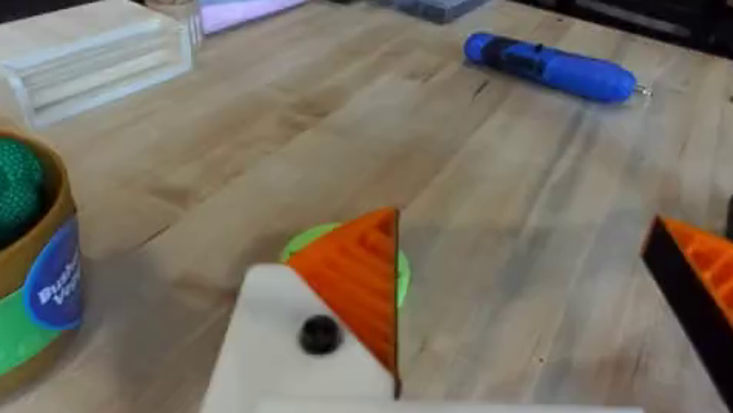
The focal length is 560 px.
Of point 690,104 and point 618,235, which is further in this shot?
point 690,104

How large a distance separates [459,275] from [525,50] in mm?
378

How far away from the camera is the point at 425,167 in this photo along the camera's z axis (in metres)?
0.514

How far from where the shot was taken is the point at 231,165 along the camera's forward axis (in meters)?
0.494

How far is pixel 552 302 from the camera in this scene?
1.285 ft

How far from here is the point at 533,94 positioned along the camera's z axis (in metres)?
0.653

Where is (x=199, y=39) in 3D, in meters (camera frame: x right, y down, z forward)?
(-0.196, -0.197, 0.670)

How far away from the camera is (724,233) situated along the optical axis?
1.544 feet

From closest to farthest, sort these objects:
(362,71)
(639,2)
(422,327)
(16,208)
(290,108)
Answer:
(16,208)
(422,327)
(290,108)
(362,71)
(639,2)

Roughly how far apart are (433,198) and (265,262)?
0.515 ft

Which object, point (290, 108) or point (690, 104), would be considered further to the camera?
point (690, 104)

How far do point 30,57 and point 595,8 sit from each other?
1.744 m

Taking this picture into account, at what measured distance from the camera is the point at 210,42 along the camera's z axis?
692 millimetres

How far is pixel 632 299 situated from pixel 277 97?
0.392 metres

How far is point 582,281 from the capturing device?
0.411m

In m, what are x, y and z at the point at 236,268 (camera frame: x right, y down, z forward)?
(-0.091, 0.044, 0.396)

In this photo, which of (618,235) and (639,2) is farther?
(639,2)

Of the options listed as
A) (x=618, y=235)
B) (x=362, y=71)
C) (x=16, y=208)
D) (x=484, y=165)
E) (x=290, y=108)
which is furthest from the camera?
(x=362, y=71)

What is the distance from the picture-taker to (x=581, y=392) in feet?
1.103

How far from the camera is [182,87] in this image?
601mm

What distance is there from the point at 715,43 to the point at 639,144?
1.392m

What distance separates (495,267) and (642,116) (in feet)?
1.127

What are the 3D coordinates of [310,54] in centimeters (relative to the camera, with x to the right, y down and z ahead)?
(-6.8, -18.6, 69.0)
